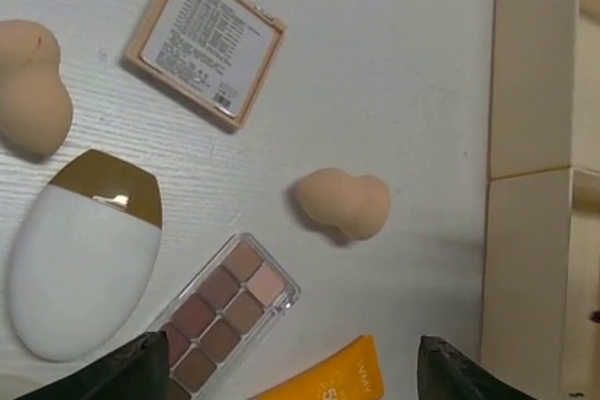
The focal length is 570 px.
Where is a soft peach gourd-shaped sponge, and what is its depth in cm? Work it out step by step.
Location: (344, 203)
Edges: (290, 194), (388, 214)
Span in the image = sqrt((388 - 290)**2 + (214 - 194)**2) = 100 px
True span ~ 6.0 cm
Depth = focal length * true span / span in the image = 570 * 6.0 / 100 = 34.2 cm
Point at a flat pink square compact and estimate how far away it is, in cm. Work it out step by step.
Location: (203, 39)
Edges: (151, 1), (264, 76)
Span in the image = sqrt((264 - 151)**2 + (76 - 1)**2) = 136 px
True span ~ 7.0 cm
Depth = focal length * true span / span in the image = 570 * 7.0 / 136 = 29.3 cm
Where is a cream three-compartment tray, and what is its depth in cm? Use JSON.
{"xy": [525, 74], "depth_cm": 40.1}
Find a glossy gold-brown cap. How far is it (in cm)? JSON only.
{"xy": [119, 184], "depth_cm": 26.9}
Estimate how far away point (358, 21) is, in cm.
36.6
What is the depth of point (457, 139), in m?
0.412
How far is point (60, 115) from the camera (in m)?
0.252
